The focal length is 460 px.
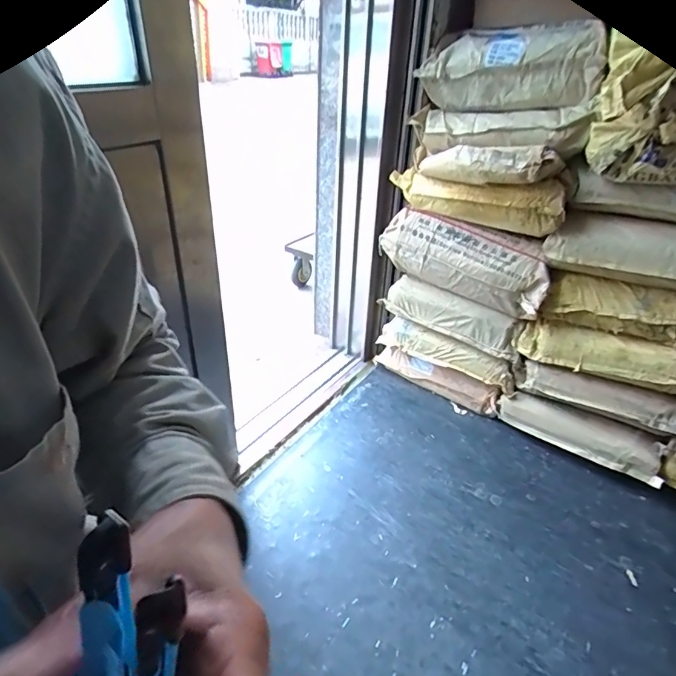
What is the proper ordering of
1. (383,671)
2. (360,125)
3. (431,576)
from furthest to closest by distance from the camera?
(360,125)
(431,576)
(383,671)

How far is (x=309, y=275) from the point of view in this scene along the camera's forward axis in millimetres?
2080

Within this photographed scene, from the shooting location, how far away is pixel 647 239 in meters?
1.060

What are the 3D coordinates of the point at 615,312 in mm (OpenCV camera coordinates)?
(665, -62, 1114)

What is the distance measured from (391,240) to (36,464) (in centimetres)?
122.7

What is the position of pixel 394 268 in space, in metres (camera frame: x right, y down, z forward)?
(0.169, -0.207, 1.385)

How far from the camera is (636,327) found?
1.099 m

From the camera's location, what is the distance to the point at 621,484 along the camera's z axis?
1.206m

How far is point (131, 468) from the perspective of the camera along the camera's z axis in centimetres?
25.1

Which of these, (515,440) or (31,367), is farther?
(515,440)

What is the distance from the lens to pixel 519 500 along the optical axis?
3.831 ft

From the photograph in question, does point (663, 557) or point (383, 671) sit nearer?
point (383, 671)

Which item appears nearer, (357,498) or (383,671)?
(383,671)

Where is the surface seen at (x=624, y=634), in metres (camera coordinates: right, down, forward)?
(0.558, 0.577, 0.902)

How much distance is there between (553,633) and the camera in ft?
2.983

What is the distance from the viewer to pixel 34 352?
0.569 ft

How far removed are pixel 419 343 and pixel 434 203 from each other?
41.7 cm

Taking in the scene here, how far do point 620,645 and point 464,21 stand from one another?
1.349 meters

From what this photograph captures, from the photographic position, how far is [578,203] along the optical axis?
3.634 feet

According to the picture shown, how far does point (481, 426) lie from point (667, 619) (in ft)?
1.957

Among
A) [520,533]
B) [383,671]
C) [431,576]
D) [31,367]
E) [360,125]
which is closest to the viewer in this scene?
[31,367]

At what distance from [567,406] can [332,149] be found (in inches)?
37.81

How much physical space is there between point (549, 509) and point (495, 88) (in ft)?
3.365
